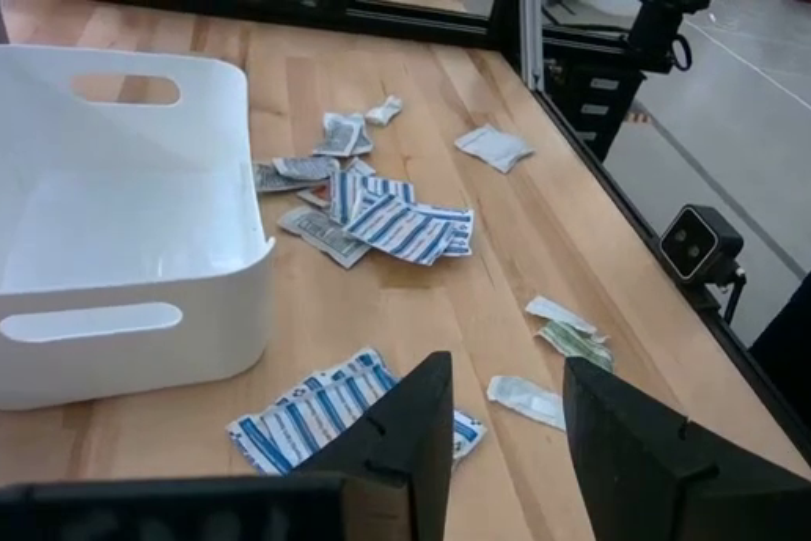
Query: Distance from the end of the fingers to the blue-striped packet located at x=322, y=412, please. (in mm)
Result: Approximately 168 millimeters.
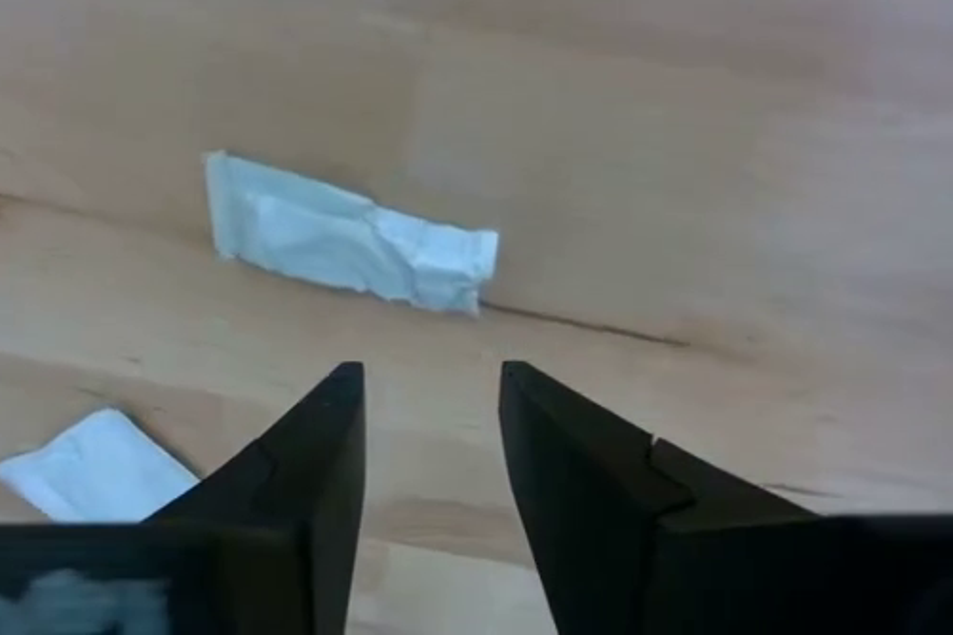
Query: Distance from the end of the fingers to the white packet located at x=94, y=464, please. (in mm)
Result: Approximately 115 millimeters.
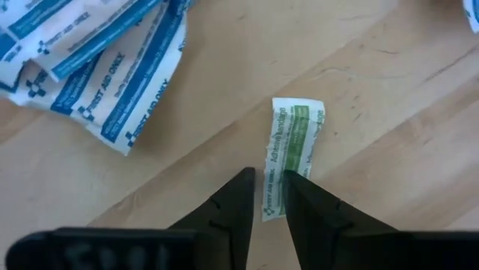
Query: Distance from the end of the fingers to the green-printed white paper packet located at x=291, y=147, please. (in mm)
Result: Approximately 20 millimeters.
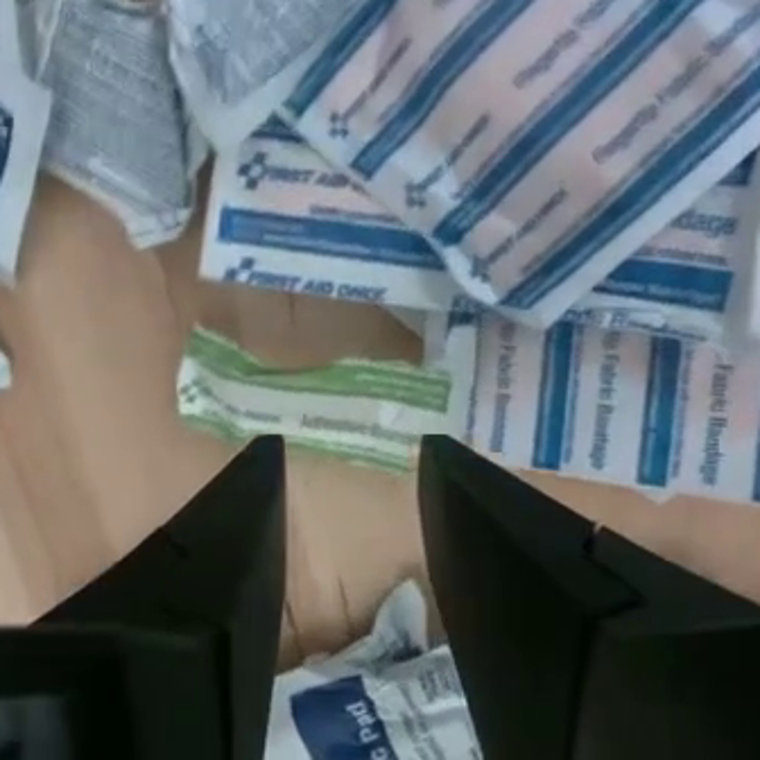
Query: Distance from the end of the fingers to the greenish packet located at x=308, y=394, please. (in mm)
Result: Approximately 29 millimeters.
